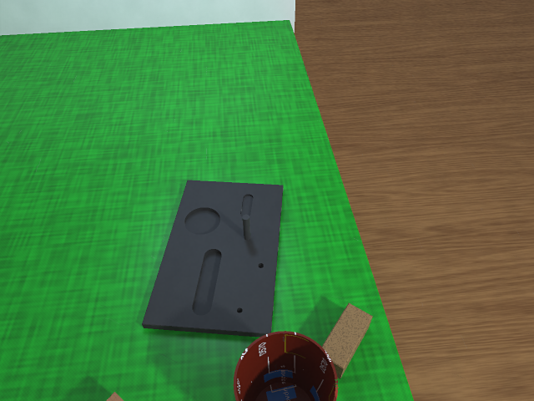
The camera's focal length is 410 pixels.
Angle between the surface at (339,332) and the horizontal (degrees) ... 0
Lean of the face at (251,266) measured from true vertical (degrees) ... 90
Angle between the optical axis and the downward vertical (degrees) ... 43
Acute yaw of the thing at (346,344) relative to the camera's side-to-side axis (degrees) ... 55
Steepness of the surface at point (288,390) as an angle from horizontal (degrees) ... 0
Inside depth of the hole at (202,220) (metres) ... 0.006
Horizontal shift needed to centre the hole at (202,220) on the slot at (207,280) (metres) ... 0.080
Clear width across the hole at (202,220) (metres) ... 0.041
